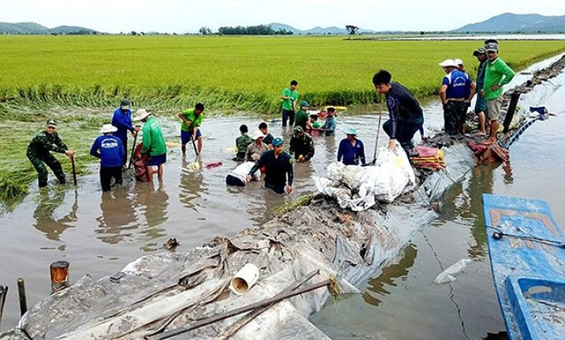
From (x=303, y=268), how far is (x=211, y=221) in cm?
261

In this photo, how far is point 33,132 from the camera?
1193 centimetres

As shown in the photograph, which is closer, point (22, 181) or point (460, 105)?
point (22, 181)

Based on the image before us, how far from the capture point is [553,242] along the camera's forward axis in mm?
4871

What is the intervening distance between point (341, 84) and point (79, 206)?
13.5m

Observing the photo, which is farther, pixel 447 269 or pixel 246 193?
pixel 246 193

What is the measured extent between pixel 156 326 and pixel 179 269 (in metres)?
0.94

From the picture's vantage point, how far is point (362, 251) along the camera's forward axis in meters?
5.35

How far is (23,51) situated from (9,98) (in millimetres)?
25624

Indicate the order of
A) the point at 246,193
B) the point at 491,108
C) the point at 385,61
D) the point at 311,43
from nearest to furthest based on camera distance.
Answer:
the point at 246,193
the point at 491,108
the point at 385,61
the point at 311,43

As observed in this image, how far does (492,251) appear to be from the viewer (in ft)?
15.4

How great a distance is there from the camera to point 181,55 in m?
36.9

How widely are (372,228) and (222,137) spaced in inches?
282

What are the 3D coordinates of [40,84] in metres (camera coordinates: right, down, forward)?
(-8.22, -2.91, 17.17)

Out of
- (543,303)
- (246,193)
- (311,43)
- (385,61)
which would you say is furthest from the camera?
(311,43)

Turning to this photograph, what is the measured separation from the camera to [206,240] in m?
6.18

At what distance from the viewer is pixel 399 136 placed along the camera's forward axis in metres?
7.83

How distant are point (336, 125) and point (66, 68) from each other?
1582 cm

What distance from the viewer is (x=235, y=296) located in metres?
3.75

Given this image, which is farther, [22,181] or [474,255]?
[22,181]

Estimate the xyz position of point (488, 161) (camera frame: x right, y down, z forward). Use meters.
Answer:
(4.09, -0.16, 10.05)

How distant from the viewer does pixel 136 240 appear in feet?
20.1

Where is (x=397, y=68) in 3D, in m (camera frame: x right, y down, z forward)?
(6.24, -5.51, 27.45)
